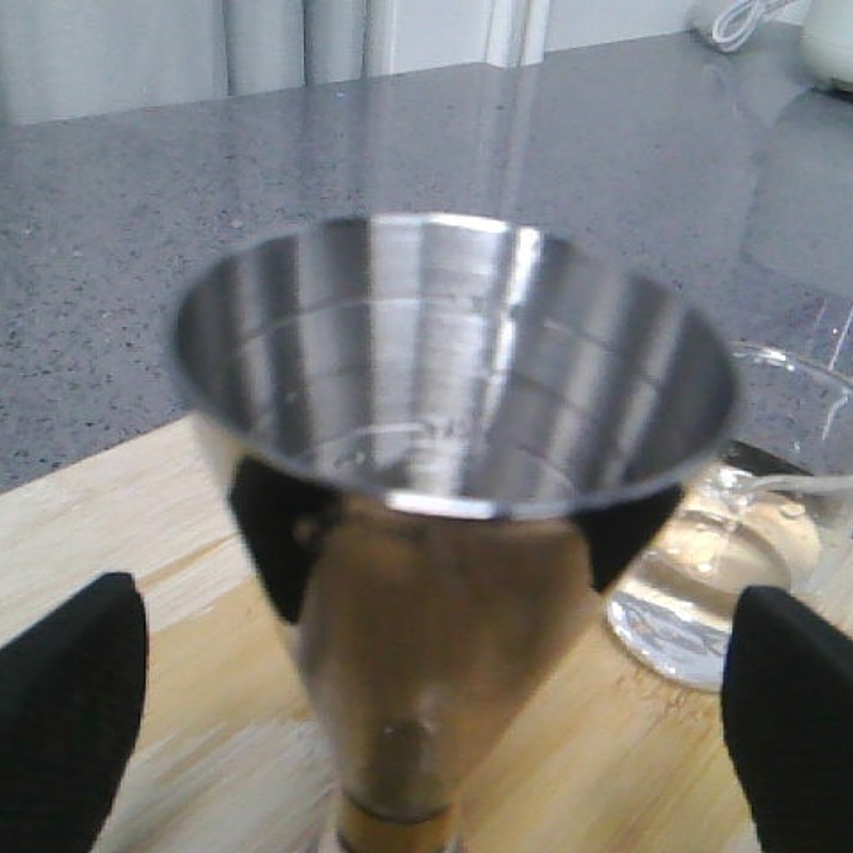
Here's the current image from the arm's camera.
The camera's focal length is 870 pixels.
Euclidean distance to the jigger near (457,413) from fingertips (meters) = 0.035
